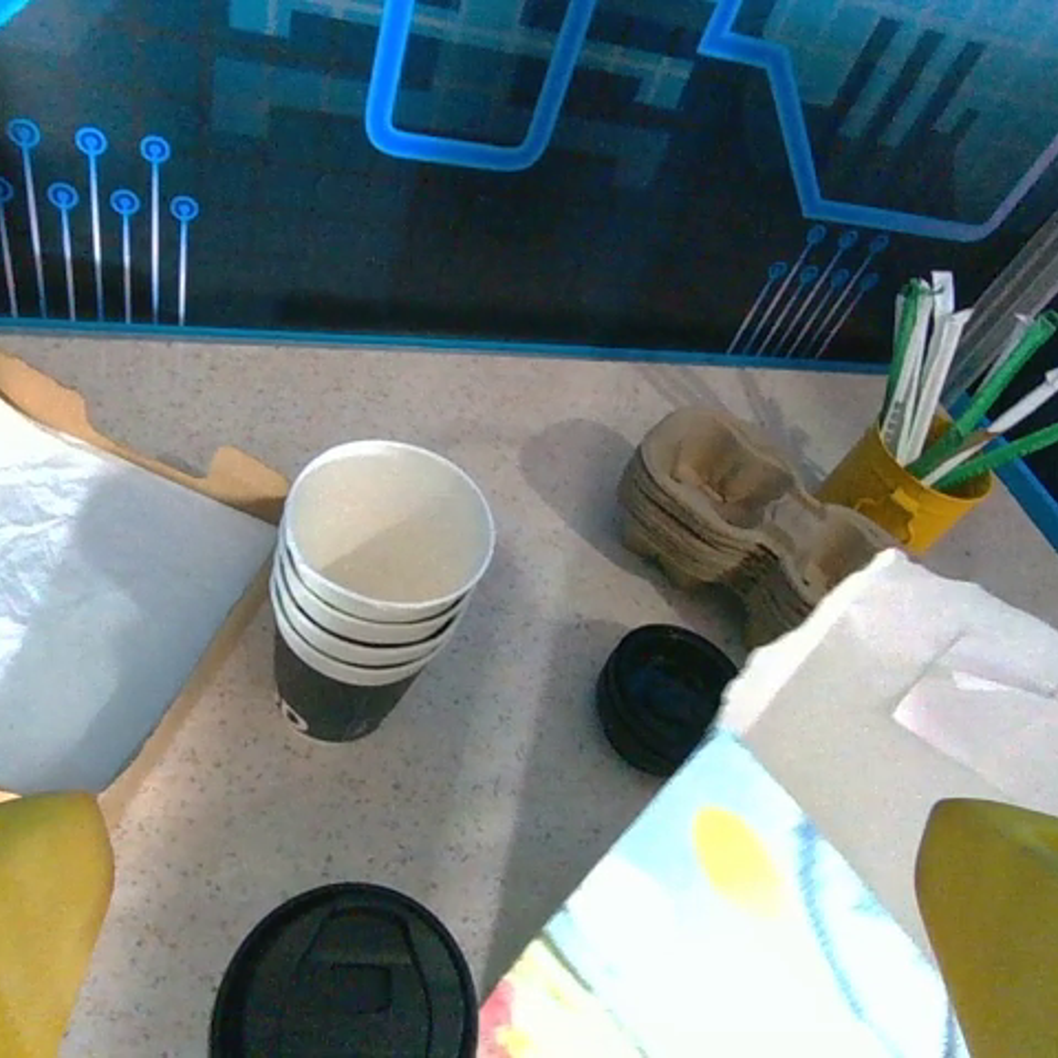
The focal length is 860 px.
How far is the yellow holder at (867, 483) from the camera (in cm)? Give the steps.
Actual size ≈ 8.4 cm
Opposite edges: (849, 455), (958, 518)
Size in the image = sqrt((958 - 849)^2 + (518 - 455)^2) = 126 px
Depth = focal length * actual size / size in the image = 860 * 8.4 / 126 = 57.3 cm
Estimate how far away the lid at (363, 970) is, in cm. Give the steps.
Actual size ≈ 8.1 cm
Opposite edges: (228, 970), (468, 970)
Size in the image = 468 - 228 = 240 px
Depth = focal length * actual size / size in the image = 860 * 8.1 / 240 = 29.0 cm
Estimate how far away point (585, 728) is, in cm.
51.0
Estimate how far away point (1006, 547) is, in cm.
75.3
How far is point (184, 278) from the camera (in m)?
0.613
